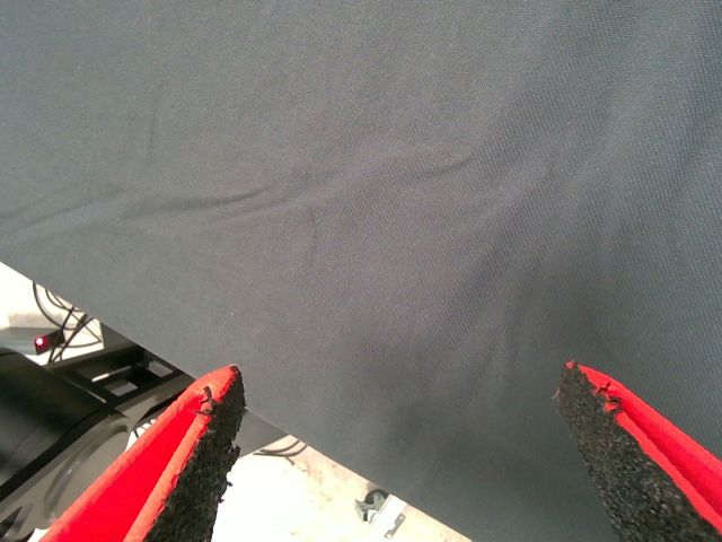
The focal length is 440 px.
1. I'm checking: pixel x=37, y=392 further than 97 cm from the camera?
no
